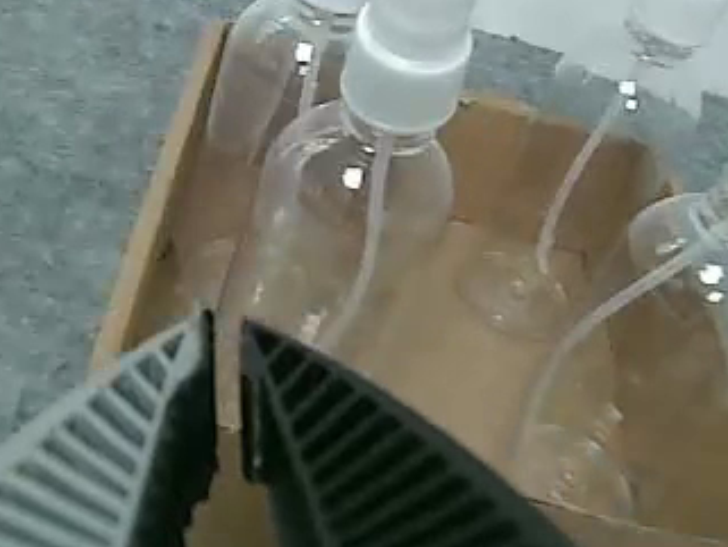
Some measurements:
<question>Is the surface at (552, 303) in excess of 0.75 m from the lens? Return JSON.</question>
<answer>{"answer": false}</answer>
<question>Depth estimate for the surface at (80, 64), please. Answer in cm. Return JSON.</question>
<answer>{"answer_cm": 36.7}</answer>
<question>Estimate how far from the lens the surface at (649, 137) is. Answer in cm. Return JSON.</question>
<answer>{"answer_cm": 32.3}</answer>
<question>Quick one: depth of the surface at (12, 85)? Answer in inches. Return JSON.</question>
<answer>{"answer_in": 13.6}</answer>
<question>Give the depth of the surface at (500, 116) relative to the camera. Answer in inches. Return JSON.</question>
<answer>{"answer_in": 13.6}</answer>
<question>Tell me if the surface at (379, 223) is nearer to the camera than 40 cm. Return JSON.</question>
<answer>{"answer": true}</answer>
